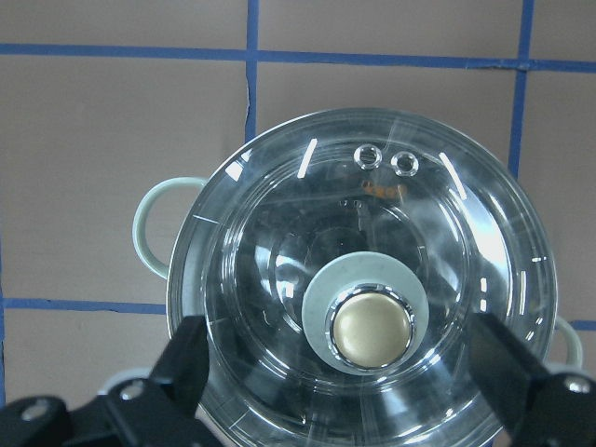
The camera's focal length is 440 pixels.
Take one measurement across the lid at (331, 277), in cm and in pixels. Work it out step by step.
True size ≈ 23.7 cm
Endpoints: (169, 277), (554, 277)
Size in the image = 554 - 169 = 385 px
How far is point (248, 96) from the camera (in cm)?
39.4
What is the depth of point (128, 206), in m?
0.41
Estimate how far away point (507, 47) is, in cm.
38.8
